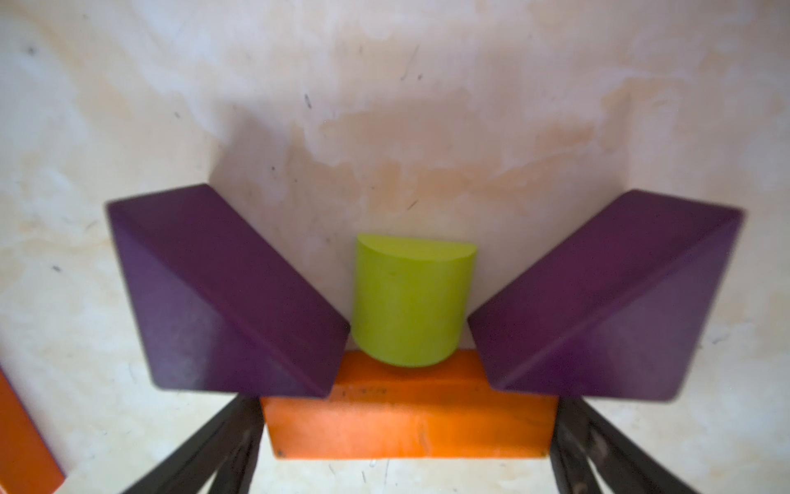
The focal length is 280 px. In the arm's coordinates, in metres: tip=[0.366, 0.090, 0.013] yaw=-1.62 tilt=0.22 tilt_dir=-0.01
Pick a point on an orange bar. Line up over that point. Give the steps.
Orange bar: pixel (393, 412)
Spot straight below the gripper: (397, 402)
Error right in the picture ≈ -0.001 m
Error up in the picture ≈ 0.007 m, ignoring height (the point only appears below the landing spot because of the viewpoint)
Picture right, in the arm's axes = (cos(yaw), sin(yaw)) = (cos(-1.62), sin(-1.62)) = (-0.049, -0.999)
Picture up, in the arm's axes = (-sin(yaw), cos(yaw)) = (0.999, -0.049)
Move = error right × picture right + error up × picture up = -0.001 × (-0.049, -0.999) + 0.007 × (0.999, -0.049) = (0.007, 0.001) m
New position = tip + move = (0.366, 0.090) + (0.007, 0.001) = (0.373, 0.091) m
Length of the move = √(0.007² + 0.001²) = 0.007 m
Lined up to begin with (within 0.02 m)? 0.007 < 0.02, so yes
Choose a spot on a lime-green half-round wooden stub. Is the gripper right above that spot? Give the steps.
Lime-green half-round wooden stub: pixel (412, 273)
Spot straight below the gripper: (397, 402)
Error right in the picture ≈ 0.003 m
Error up in the picture ≈ 0.049 m
Picture right, in the arm's axes = (cos(yaw), sin(yaw)) = (cos(-1.62), sin(-1.62)) = (-0.049, -0.999)
Picture up, in the arm's axes = (-sin(yaw), cos(yaw)) = (0.999, -0.049)
Move = error right × picture right + error up × picture up = 0.003 × (-0.049, -0.999) + 0.049 × (0.999, -0.049) = (0.049, -0.005) m
New position = tip + move = (0.366, 0.090) + (0.049, -0.005) = (0.415, 0.085) m
Length of the move = √(0.049² + (-0.005)²) = 0.049 m
Lined up (within 0.02 m)? 0.049 ≥ 0.02, so no
